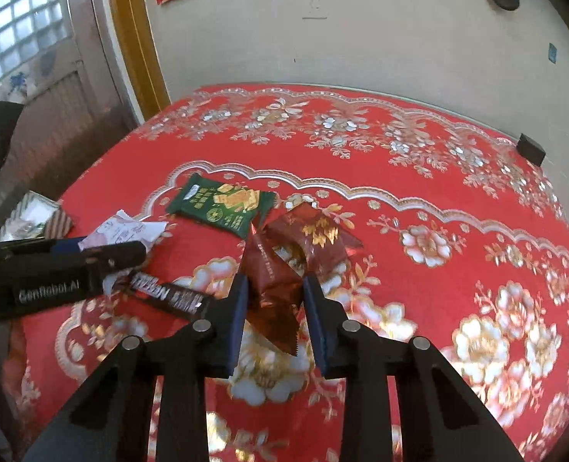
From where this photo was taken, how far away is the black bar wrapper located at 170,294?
6.0 in.
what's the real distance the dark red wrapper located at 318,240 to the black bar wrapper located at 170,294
4.3 in.
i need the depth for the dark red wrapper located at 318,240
5.9 in.
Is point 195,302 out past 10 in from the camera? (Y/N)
N.
